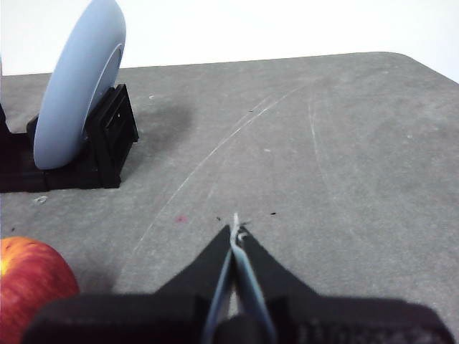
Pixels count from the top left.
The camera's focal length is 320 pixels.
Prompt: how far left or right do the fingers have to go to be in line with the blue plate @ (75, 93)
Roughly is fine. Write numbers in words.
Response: fourteen centimetres left

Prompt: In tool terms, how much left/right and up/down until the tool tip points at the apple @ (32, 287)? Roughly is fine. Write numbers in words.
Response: twelve centimetres left; six centimetres down

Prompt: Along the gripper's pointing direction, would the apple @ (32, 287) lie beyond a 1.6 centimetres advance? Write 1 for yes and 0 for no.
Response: 1

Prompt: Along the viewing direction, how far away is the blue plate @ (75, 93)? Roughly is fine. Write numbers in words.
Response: twenty-eight centimetres

